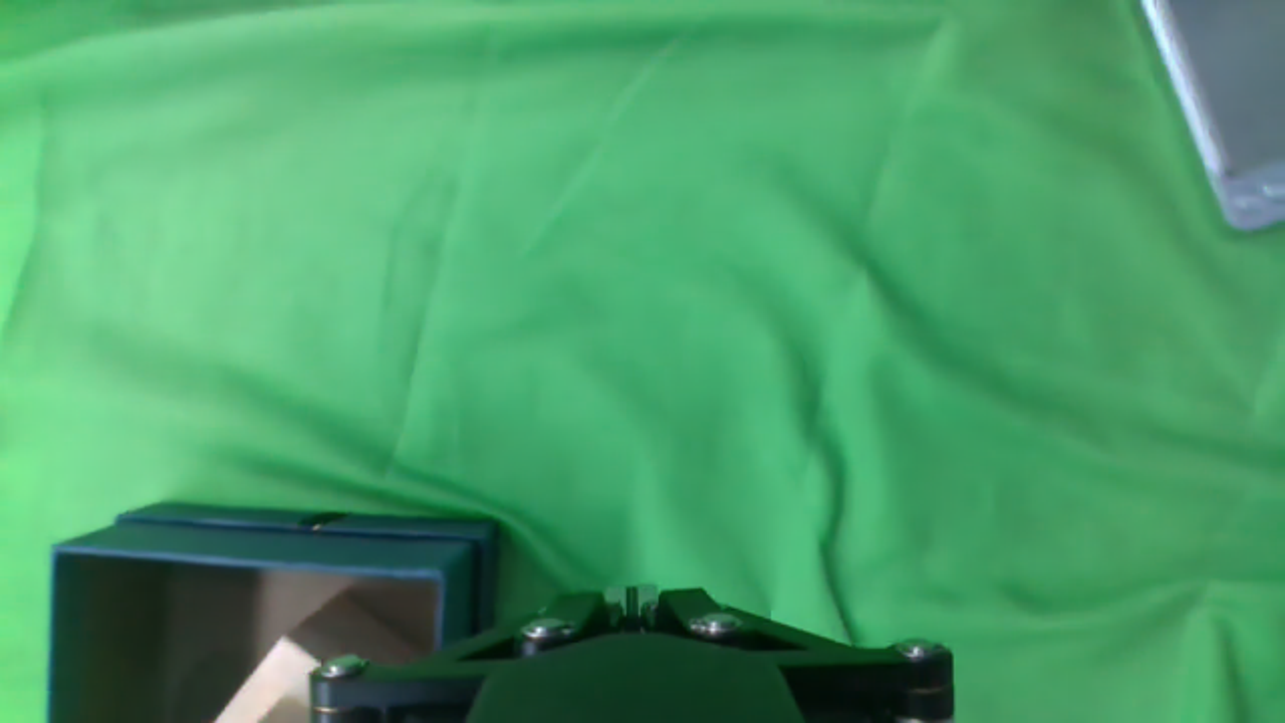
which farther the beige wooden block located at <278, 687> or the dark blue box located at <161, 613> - The dark blue box.
